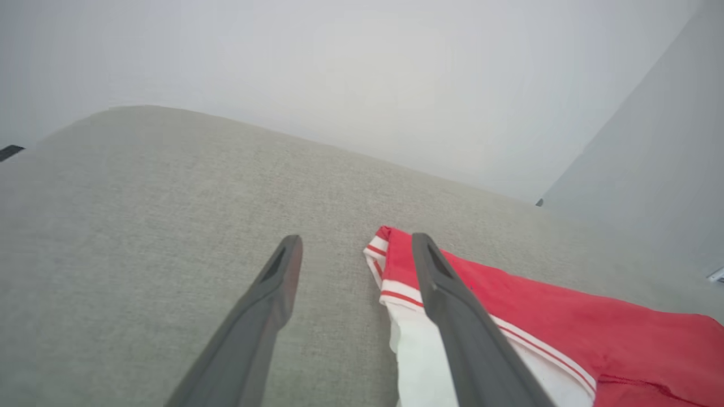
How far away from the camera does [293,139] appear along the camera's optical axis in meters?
0.409

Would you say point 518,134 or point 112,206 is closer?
point 112,206

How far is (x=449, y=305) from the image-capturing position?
0.073 m

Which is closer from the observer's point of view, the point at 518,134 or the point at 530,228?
the point at 530,228

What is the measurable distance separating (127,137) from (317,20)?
0.376 meters

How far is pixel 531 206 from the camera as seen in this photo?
17.18 inches

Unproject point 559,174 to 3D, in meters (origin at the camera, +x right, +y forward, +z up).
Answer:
(0.499, 0.681, 0.048)

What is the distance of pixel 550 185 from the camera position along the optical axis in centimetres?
70.0

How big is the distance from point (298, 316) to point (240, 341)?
137 mm

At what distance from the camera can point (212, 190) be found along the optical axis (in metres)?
0.270

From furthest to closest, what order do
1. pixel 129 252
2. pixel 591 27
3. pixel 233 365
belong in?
pixel 591 27, pixel 129 252, pixel 233 365

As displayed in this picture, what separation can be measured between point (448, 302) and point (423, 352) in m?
0.113

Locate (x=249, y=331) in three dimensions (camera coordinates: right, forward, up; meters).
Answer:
(-0.027, 0.069, -0.035)

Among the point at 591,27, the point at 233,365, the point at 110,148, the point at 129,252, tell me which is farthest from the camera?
the point at 591,27

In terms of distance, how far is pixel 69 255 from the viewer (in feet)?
0.615

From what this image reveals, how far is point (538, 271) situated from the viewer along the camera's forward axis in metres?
0.298

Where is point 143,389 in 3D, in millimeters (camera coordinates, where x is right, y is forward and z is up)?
(-116, 143, -106)

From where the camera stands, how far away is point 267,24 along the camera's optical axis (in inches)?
20.48

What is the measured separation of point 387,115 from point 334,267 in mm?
455

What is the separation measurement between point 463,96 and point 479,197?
0.278 meters

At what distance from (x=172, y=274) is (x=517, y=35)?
635mm

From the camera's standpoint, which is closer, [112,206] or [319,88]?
[112,206]

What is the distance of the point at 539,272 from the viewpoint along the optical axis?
29.5cm
